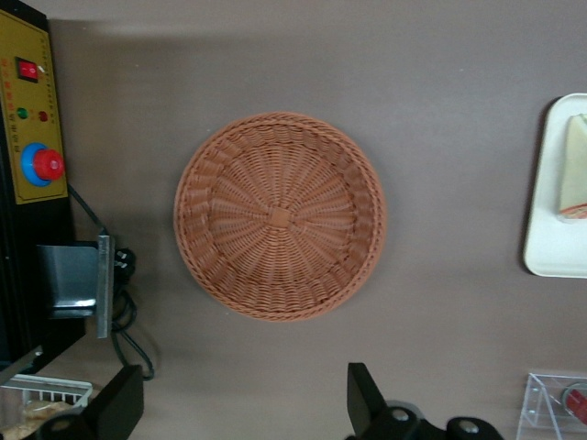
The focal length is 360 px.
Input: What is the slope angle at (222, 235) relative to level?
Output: 3 deg
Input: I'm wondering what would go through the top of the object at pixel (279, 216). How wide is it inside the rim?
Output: 272 mm
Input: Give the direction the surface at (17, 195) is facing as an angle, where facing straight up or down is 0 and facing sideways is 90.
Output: 89 deg
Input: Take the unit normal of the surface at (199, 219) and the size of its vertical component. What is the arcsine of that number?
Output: 34 deg
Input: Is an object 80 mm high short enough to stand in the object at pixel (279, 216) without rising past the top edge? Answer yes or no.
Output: no
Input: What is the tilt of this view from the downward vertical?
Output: 10 deg
